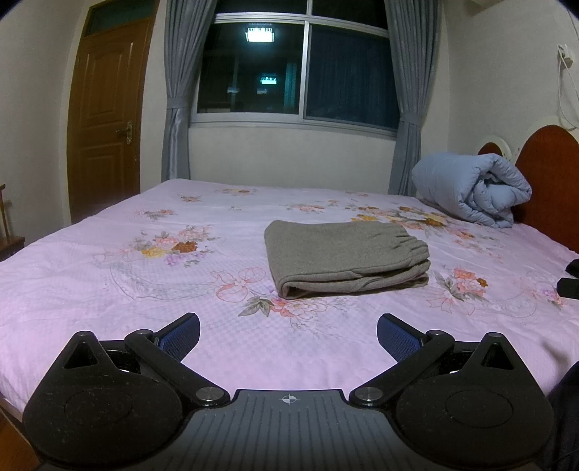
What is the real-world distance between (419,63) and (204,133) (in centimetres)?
172.2

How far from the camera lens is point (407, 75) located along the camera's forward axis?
156.8cm

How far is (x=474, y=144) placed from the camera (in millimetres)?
1498

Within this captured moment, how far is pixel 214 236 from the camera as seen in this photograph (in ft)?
2.081

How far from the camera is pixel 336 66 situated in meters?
1.704

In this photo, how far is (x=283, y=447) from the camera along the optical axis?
0.044 meters

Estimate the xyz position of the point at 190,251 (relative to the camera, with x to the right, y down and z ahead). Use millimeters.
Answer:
(-206, 3, 536)

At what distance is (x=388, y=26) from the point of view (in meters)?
1.479

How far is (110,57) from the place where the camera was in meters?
1.424

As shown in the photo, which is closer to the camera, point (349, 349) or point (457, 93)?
point (349, 349)

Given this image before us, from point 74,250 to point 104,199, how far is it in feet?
5.865

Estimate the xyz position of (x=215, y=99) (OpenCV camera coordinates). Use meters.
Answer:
(-0.555, -1.125, 1.753)

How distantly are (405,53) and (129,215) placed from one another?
2066mm

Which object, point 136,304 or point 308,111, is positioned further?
point 308,111

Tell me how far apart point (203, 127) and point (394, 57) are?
154.0 centimetres

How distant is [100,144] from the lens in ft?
5.510

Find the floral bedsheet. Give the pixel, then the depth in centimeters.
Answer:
(109, 290), 35.3 centimeters
